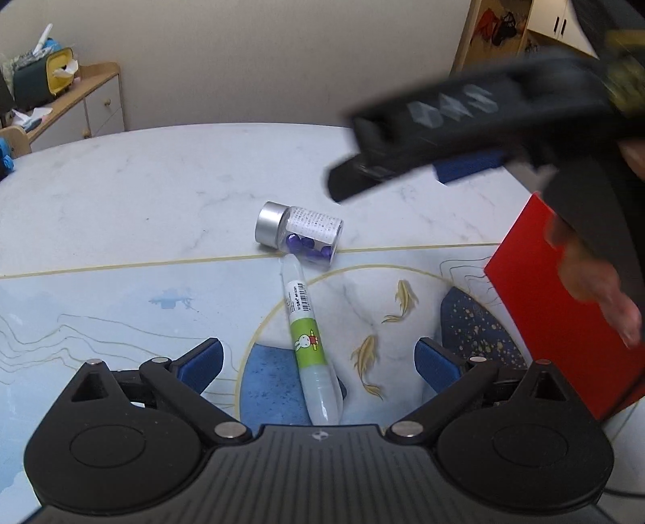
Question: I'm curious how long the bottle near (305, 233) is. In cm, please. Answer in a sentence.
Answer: The true length of the bottle near (305, 233), not its pixel size, is 6.8 cm.

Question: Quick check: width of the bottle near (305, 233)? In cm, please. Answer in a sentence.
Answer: Width-wise, the bottle near (305, 233) comes in at 3.8 cm.

